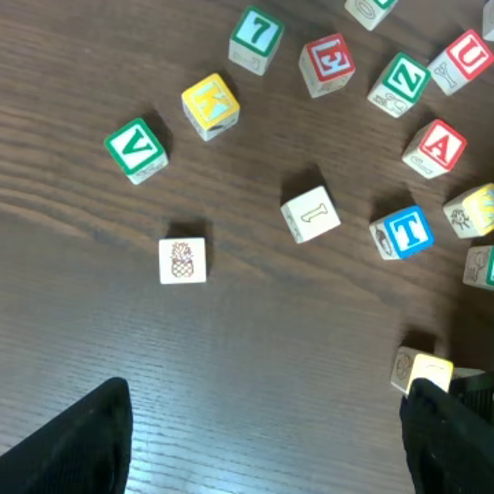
To widen the gap between the pineapple block @ (183, 251) and the red-lettered cube @ (435, 148) by nudging only the red-lettered cube @ (435, 148), which side of the red-lettered cube @ (435, 148) do you touch, right or left, in the camera's view? Answer in JSON. -> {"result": "left"}
Which way does the red-lettered cube @ (435, 148) travel if it's shoved inward, toward the photo's middle, right or left? Answer in JSON. -> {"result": "left"}
If objects were handed over in order from the top of the image to the bottom, which of the pineapple block @ (183, 251) or the red-lettered cube @ (435, 148) would be handed over last? Answer in JSON. -> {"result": "the pineapple block"}
Rejecting the object shown lower in the frame, which of the pineapple block @ (183, 251) or the red-lettered cube @ (435, 148) would be chosen? Answer in JSON. -> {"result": "the red-lettered cube"}
